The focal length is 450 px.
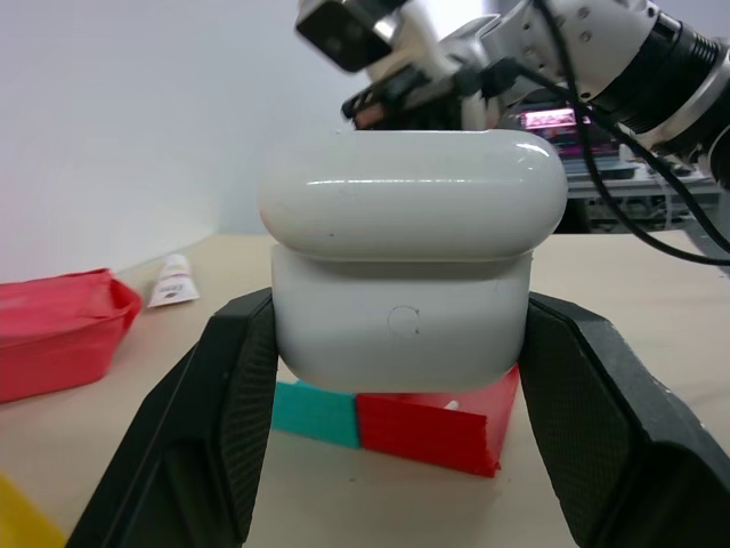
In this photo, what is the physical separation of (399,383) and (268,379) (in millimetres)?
25

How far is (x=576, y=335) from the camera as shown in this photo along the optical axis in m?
0.07

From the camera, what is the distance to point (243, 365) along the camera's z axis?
7.0 cm

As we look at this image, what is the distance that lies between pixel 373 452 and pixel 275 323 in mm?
202

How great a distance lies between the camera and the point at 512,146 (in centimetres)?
7.7

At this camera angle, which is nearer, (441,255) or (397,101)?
(441,255)

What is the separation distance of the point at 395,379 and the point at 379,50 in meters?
0.19

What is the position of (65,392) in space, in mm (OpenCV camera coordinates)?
(-259, 102, 386)

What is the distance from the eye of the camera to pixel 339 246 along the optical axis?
0.252ft

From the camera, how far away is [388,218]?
74mm

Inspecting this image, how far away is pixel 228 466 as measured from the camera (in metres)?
0.06

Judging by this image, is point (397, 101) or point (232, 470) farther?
point (397, 101)

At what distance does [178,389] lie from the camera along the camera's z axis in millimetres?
65

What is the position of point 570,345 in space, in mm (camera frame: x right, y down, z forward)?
(34, 11, 72)

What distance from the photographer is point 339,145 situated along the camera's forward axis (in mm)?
77

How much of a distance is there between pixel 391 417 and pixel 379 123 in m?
0.16

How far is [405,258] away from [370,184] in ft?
0.05

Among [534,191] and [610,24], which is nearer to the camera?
[534,191]

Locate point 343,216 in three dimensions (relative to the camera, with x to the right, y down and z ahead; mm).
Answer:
(-3, -10, 74)

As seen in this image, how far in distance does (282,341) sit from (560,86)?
240 mm

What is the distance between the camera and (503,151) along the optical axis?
0.08 meters
